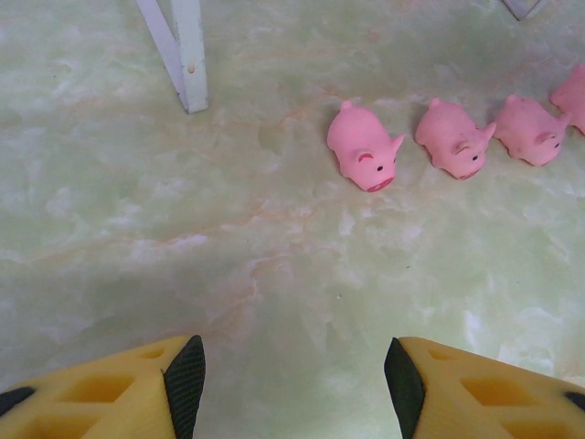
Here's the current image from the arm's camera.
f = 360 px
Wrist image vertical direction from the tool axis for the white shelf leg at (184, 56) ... Up.
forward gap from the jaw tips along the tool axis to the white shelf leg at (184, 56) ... 10.7 centimetres.
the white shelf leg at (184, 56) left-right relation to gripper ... Left.
